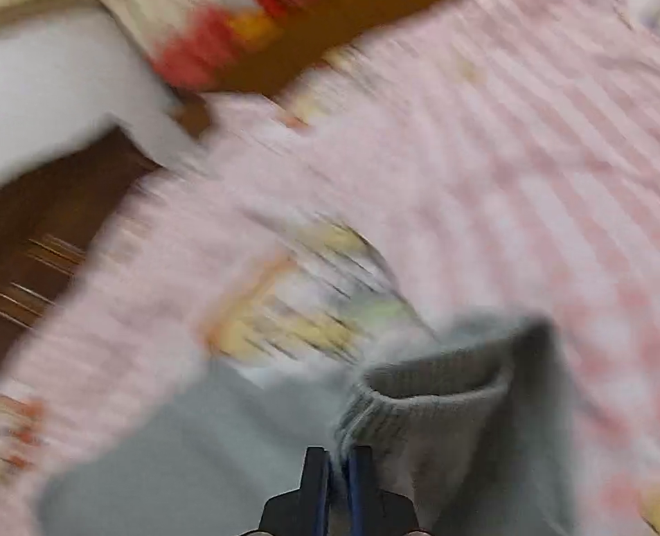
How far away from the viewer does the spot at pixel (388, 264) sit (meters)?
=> 0.352 meters
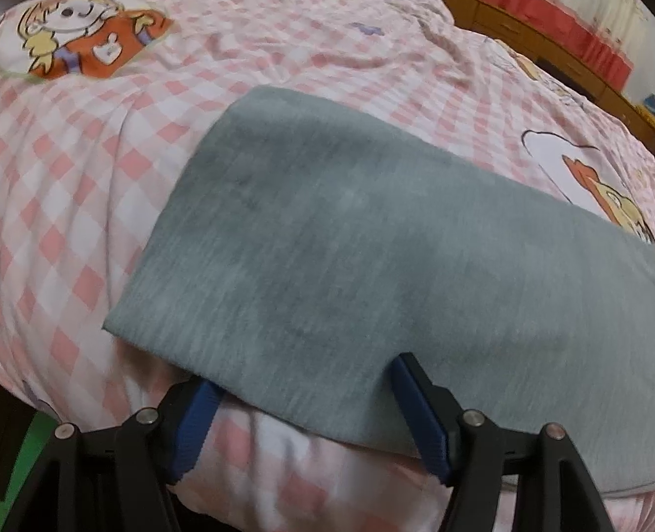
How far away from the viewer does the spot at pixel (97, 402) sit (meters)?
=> 0.096 meters
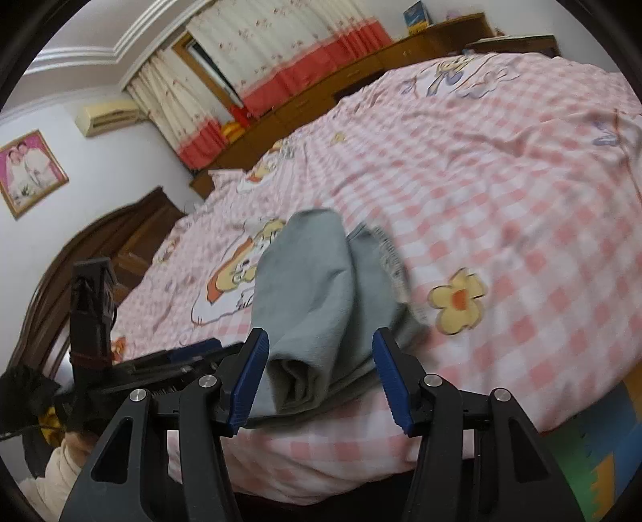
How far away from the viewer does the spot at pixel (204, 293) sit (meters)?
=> 0.479 meters
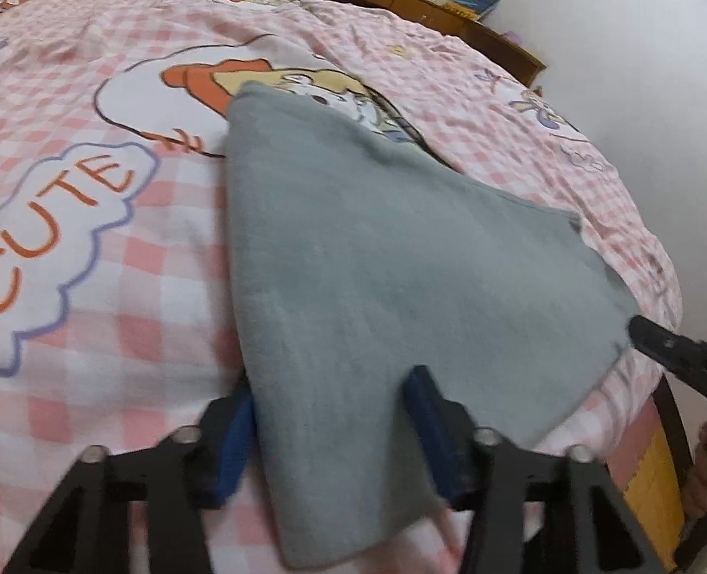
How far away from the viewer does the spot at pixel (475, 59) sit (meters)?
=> 0.662 meters
